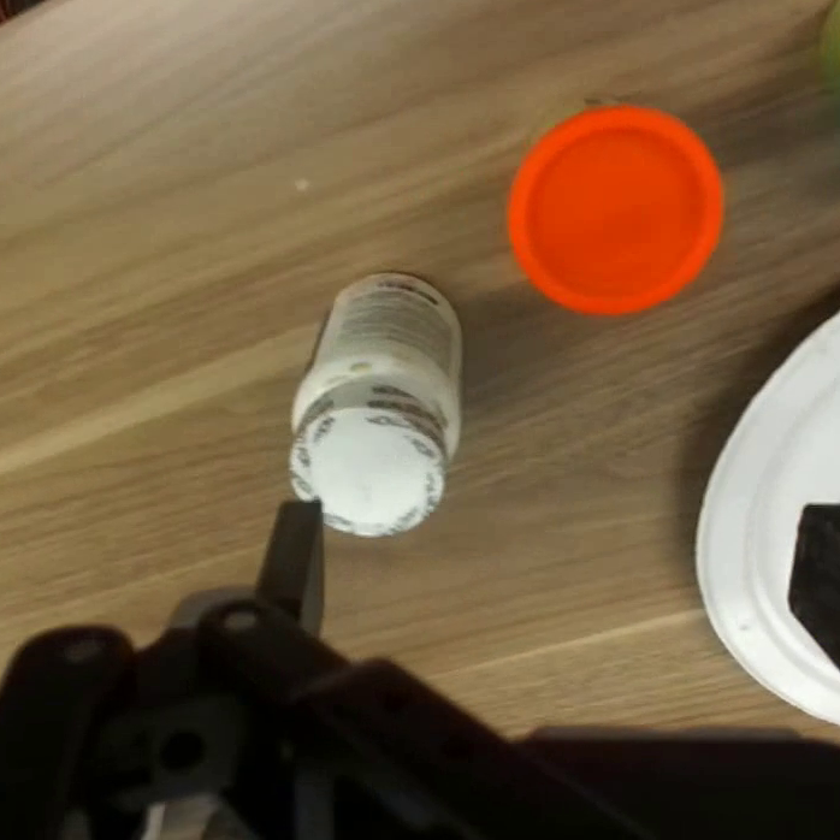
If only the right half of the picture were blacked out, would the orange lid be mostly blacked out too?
yes
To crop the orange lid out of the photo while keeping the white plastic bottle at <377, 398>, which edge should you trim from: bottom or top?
top
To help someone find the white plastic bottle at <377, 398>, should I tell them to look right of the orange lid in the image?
no
